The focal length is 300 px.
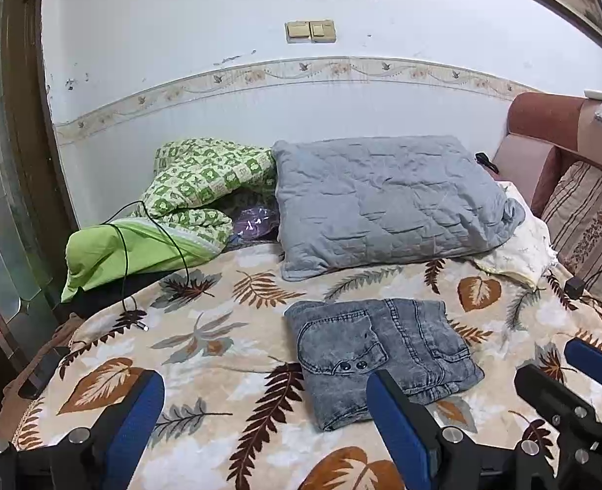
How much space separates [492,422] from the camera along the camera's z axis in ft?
0.935

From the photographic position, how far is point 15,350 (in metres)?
0.586

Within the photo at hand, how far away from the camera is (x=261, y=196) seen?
91.1 cm

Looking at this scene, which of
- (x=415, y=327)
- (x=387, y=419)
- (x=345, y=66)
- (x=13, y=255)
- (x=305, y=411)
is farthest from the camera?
(x=345, y=66)

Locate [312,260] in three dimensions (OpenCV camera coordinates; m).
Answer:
(0.025, 0.035, 0.684)

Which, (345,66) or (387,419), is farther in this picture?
(345,66)

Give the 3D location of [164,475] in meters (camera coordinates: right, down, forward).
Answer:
(-0.151, 0.259, 0.243)

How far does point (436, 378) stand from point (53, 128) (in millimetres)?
1405

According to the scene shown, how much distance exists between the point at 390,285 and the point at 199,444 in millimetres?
486

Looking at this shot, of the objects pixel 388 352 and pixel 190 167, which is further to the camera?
pixel 190 167

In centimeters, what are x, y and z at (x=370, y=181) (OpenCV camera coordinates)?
(17.5, -16.2, 73.9)

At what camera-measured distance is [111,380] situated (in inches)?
14.80

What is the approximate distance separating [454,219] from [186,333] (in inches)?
25.26

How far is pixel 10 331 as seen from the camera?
0.583 metres

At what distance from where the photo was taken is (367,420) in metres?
0.324

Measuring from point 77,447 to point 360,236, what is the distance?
655 millimetres

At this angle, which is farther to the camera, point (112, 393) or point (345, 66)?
point (345, 66)

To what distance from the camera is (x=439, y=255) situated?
70.3 cm

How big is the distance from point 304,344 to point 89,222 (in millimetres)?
1131

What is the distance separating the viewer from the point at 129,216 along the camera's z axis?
0.671 m

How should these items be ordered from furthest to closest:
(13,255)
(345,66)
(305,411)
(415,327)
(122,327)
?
(345,66) → (13,255) → (122,327) → (415,327) → (305,411)

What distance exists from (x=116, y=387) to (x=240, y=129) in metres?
0.915

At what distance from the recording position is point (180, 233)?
665 mm
